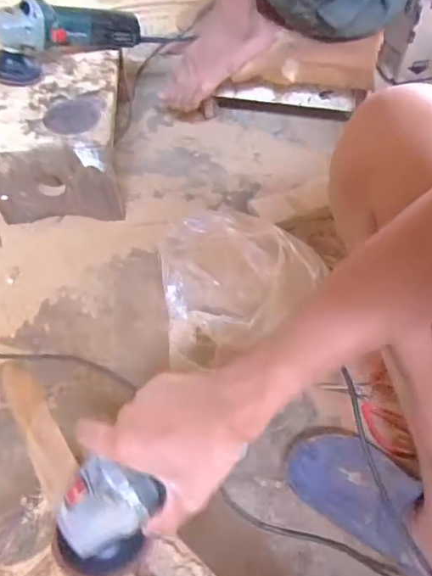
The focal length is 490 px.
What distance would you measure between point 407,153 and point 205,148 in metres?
0.708

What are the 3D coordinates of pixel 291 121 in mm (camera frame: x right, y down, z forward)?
(170, -374, 1123)

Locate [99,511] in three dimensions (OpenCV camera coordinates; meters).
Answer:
(-0.094, 0.182, 0.395)

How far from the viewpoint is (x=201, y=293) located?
2.687ft

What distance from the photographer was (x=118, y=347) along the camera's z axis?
807mm

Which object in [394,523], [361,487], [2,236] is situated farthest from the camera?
[2,236]

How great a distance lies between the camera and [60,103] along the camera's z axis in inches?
33.59

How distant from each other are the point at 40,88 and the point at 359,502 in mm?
822

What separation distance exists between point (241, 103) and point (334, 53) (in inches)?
9.23

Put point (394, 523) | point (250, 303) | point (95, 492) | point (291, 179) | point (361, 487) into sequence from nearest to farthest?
1. point (95, 492)
2. point (394, 523)
3. point (361, 487)
4. point (250, 303)
5. point (291, 179)

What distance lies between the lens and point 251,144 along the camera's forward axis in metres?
1.093

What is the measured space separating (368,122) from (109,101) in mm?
565

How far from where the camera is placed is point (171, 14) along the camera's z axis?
1388 millimetres

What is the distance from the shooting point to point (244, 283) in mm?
831

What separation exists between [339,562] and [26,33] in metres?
0.926

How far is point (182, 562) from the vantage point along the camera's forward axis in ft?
1.533

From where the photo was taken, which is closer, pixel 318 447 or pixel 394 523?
pixel 394 523

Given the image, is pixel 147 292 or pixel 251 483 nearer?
pixel 251 483

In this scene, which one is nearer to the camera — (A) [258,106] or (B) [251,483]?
(B) [251,483]

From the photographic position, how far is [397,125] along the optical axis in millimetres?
407

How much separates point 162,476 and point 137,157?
0.824 metres

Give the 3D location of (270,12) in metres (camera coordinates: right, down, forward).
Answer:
(0.105, -0.532, 0.972)

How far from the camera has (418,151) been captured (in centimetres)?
41.3
